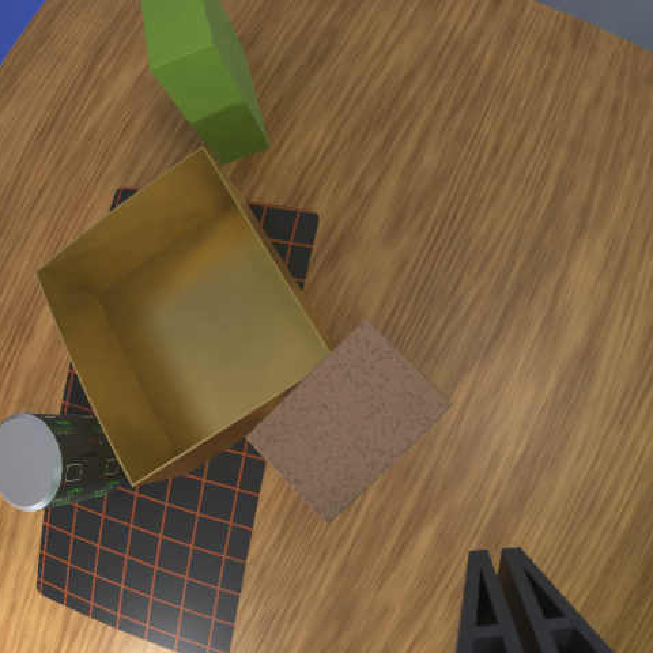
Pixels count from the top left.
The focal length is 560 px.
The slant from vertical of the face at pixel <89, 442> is 0 deg.
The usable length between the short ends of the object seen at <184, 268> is 18.2 centimeters.
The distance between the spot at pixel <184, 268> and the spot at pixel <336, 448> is 25.9 centimeters.
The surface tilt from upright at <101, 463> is 0 deg.
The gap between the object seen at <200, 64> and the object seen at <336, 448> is 20.8 centimeters.
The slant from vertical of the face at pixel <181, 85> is 0 deg.
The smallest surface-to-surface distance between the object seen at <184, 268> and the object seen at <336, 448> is 0.5 centimeters.
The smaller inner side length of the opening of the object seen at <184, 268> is 16.3 centimeters.
